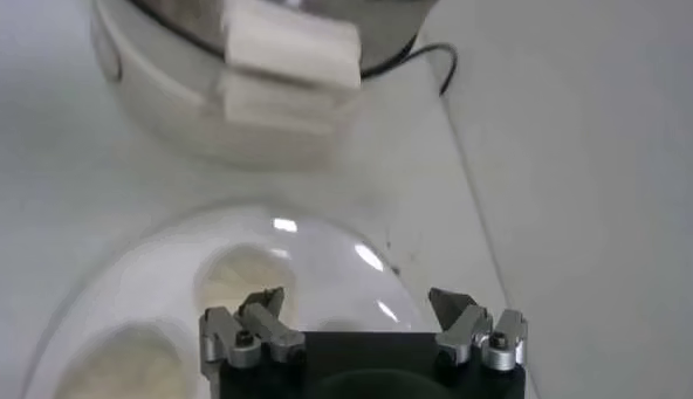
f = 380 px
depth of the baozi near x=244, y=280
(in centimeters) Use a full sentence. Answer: The baozi near x=244, y=280 has a depth from the camera of 33.7 cm.
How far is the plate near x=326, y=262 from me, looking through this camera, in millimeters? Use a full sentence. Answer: Measured from the camera, the plate near x=326, y=262 is 374 mm away.
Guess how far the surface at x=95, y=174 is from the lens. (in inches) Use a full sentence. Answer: The depth of the surface at x=95, y=174 is 12.8 in.
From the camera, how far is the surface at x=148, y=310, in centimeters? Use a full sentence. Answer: The distance from the camera to the surface at x=148, y=310 is 29.7 cm.
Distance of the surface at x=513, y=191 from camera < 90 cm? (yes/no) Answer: Yes
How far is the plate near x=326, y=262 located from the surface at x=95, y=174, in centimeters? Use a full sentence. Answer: A straight line from the plate near x=326, y=262 to the surface at x=95, y=174 would be 21.9 cm long.
